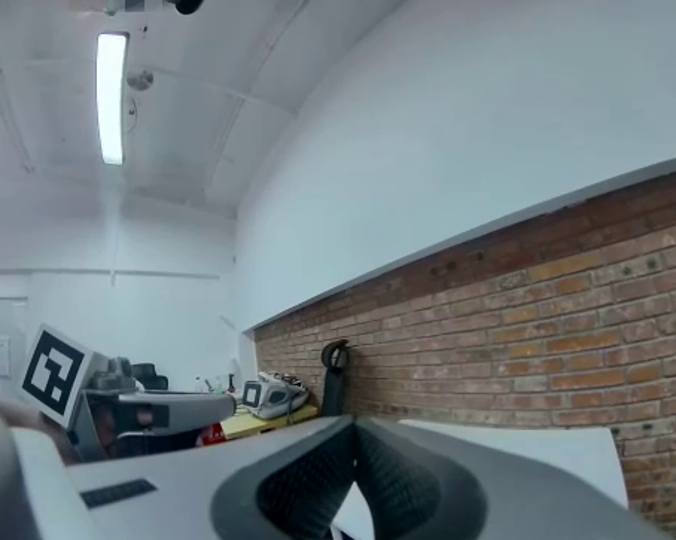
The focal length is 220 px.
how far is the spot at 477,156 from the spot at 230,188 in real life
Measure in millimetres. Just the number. 2722
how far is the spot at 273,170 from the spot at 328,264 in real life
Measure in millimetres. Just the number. 1366
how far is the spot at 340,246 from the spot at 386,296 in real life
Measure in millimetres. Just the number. 337
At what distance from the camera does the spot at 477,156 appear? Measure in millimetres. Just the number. 633
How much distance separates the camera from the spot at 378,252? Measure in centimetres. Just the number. 91.7
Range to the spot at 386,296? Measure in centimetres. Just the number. 103.8
